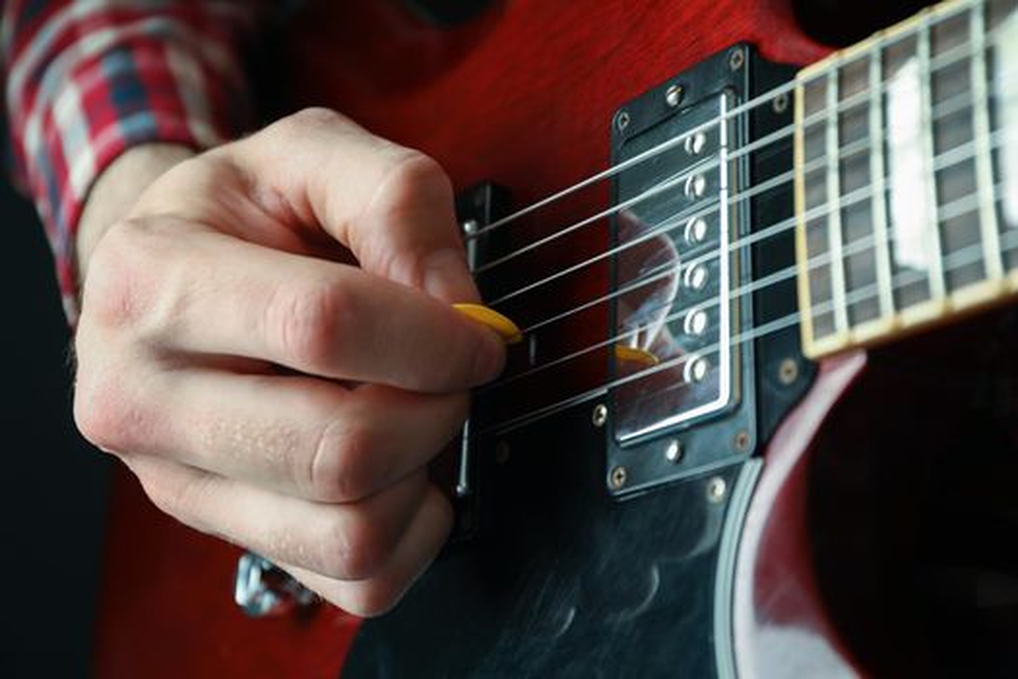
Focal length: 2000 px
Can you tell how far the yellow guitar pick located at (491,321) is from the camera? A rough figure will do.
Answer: It's roughly 39 cm from the lens.
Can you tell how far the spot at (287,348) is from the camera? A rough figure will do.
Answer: It's roughly 37 cm from the lens.
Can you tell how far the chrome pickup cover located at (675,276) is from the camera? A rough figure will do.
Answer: It's roughly 38 cm from the lens.
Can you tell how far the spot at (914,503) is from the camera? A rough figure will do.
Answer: It's roughly 36 cm from the lens.
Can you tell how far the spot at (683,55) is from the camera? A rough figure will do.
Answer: It's roughly 40 cm from the lens.
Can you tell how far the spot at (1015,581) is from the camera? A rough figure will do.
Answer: It's roughly 37 cm from the lens.
